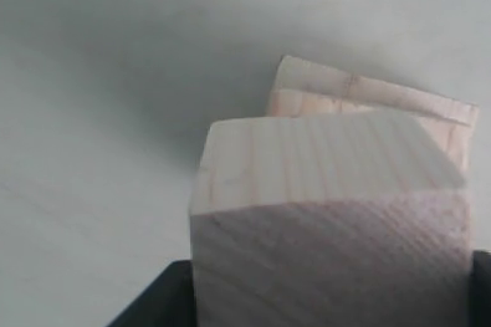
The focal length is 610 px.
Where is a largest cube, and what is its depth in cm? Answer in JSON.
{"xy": [331, 253], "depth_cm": 10.5}
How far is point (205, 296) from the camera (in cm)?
10.6
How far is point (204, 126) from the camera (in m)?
0.33
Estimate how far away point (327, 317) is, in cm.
10.7
